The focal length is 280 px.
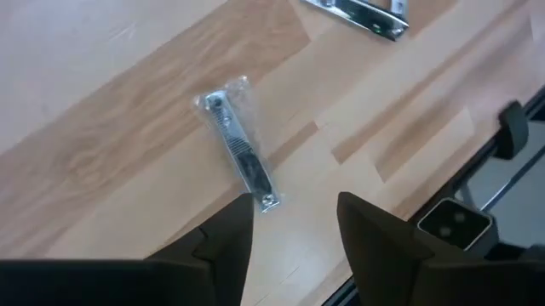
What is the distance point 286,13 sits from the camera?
16.6 cm

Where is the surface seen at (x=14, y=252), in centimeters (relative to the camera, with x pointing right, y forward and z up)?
(-13.4, 14.2, -5.1)

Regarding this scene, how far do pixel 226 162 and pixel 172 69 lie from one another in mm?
62

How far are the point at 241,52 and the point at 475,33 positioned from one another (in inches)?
8.16

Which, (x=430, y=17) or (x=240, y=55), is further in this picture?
(x=430, y=17)

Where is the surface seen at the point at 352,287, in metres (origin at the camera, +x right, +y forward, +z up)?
(0.070, 0.245, -0.118)

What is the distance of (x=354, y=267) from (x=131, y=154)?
127 mm

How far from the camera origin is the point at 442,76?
9.00 inches

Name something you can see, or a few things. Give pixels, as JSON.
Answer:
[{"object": "clear wrapper", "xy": [238, 153]}]

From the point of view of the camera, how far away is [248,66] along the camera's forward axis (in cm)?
16.4

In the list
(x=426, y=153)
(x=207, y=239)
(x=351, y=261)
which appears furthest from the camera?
(x=426, y=153)

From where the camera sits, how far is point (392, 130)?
0.728ft

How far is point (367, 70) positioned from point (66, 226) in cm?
21.2

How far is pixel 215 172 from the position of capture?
173mm

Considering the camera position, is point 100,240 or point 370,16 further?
point 370,16

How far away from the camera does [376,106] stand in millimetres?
209

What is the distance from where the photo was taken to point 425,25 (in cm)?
20.9

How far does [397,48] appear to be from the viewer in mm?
204
